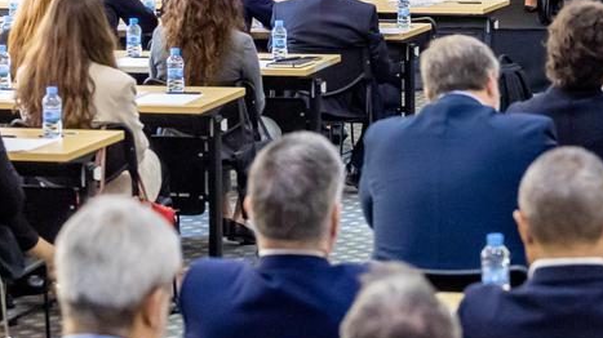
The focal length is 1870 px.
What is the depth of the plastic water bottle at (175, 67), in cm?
803.9
